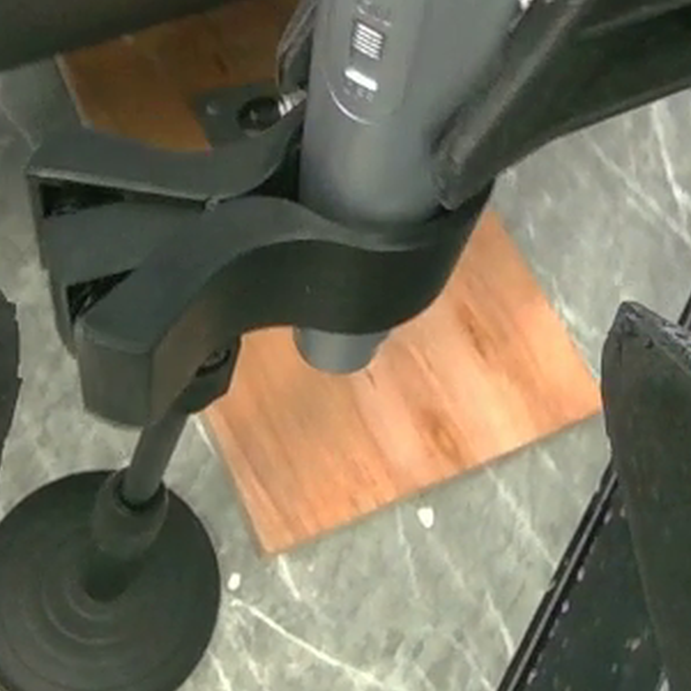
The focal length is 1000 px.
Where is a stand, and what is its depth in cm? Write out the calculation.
Position in the image: (49, 643)
Endpoints: (83, 472), (208, 640)
Span in pixels = √((208 - 83)² + (640 - 472)²) = 209 px
Physical span ≈ 9.6 cm
Depth = focal length · physical span / span in pixels = 1000 · 9.6 / 209 = 45.9 cm
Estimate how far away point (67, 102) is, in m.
0.601
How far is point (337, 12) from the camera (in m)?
0.169
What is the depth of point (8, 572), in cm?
43.5
